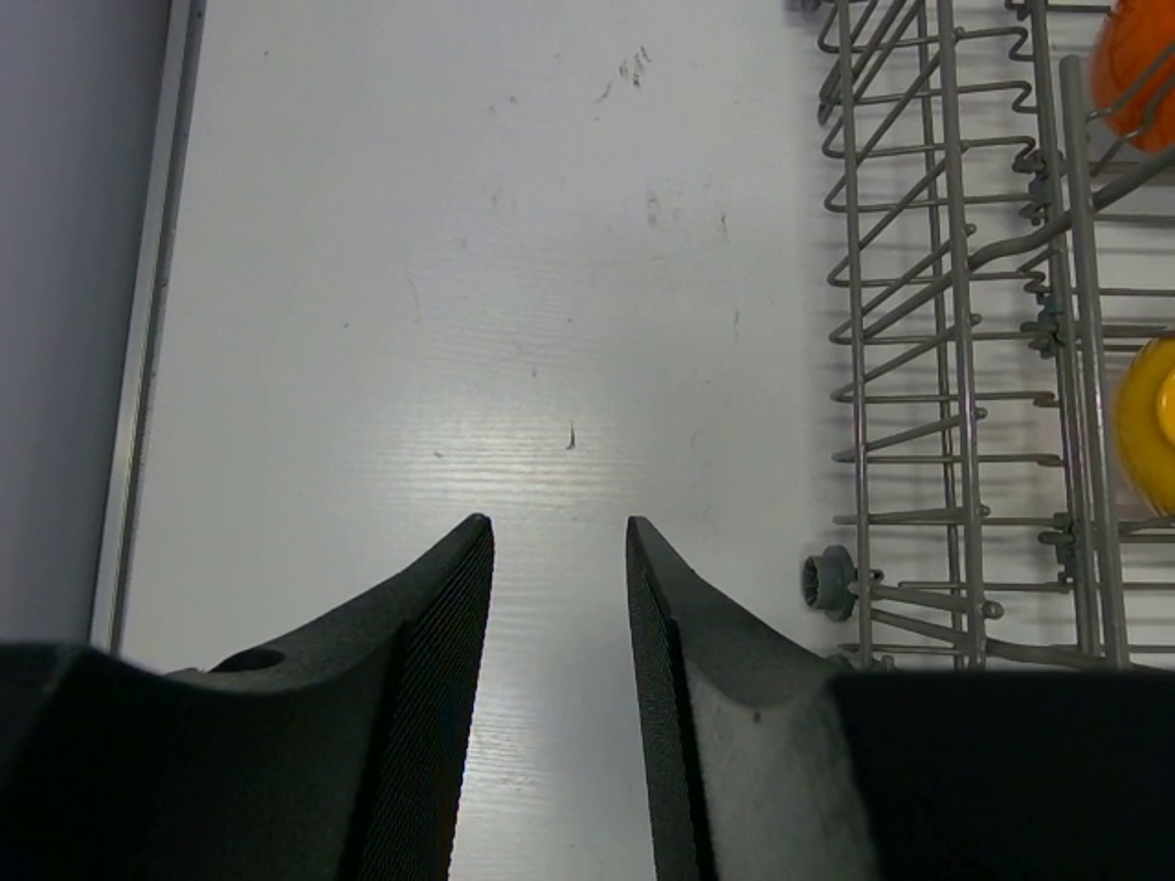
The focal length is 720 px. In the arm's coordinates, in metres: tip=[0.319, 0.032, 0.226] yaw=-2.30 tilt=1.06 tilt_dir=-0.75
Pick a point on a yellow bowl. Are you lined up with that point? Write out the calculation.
Yellow bowl: pixel (1144, 408)
Where the gripper would land if lowered vertically: (563, 556)
Gap right in the picture ≈ 0.247 m
Gap up in the picture ≈ 0.063 m
Picture right, in the arm's axes = (cos(yaw), sin(yaw)) = (cos(-2.30), sin(-2.30)) = (-0.666, -0.746)
Picture up, in the arm's axes = (-sin(yaw), cos(yaw)) = (0.746, -0.666)
Move = gap right · picture right + gap up · picture up = 0.247 · (-0.666, -0.746) + 0.063 · (0.746, -0.666) = (-0.118, -0.226) m
Target = tip + move = (0.319, 0.032) + (-0.118, -0.226) = (0.201, -0.194) m
Distance to move = √((-0.118)² + (-0.226)²) = 0.255 m
Lined up (within 0.02 m)? 0.255 ≥ 0.02, so no
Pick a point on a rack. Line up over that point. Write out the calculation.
Rack: pixel (1001, 221)
Where the gripper would land if lowered vertically: (563, 556)
Gap right in the picture ≈ 0.239 m
Gap up in the picture ≈ 0.186 m
Picture right, in the arm's axes = (cos(yaw), sin(yaw)) = (cos(-2.30), sin(-2.30)) = (-0.666, -0.746)
Picture up, in the arm's axes = (-sin(yaw), cos(yaw)) = (0.746, -0.666)
Move = gap right · picture right + gap up · picture up = 0.239 · (-0.666, -0.746) + 0.186 · (0.746, -0.666) = (-0.020, -0.302) m
Target = tip + move = (0.319, 0.032) + (-0.020, -0.302) = (0.299, -0.270) m
Distance to move = √((-0.020)² + (-0.302)²) = 0.303 m
Lined up before moving (within 0.02 m)? 0.303 ≥ 0.02, so no
